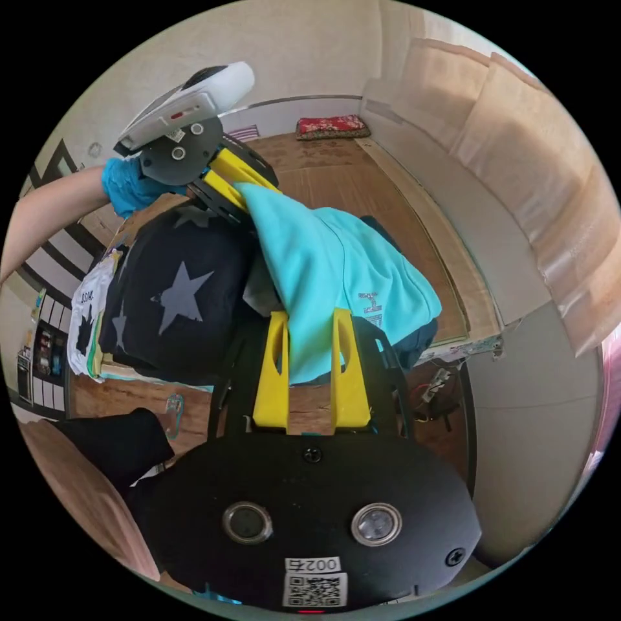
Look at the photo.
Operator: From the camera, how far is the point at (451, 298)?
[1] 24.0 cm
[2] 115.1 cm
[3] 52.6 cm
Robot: [3] 52.6 cm
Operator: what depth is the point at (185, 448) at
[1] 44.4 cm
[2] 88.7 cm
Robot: [2] 88.7 cm
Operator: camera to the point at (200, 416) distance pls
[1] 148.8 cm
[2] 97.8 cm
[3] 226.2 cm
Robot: [2] 97.8 cm
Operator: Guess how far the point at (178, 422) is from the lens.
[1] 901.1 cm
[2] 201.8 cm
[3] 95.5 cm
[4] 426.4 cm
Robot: [3] 95.5 cm
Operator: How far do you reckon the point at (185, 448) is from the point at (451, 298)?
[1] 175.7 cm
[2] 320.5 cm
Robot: [1] 175.7 cm
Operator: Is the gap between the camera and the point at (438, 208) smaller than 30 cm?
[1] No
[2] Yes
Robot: [1] No
